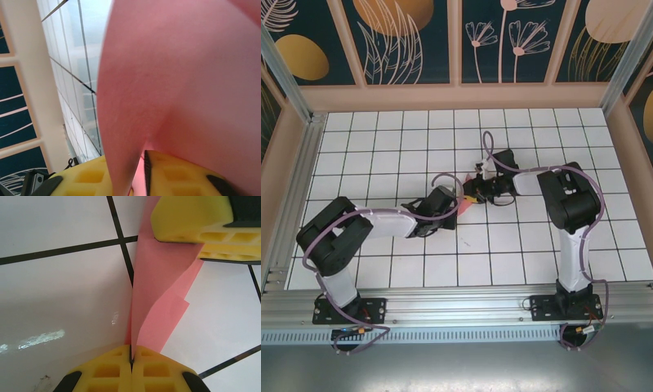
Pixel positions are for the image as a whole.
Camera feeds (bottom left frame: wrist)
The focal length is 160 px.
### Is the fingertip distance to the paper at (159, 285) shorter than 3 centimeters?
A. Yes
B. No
B.

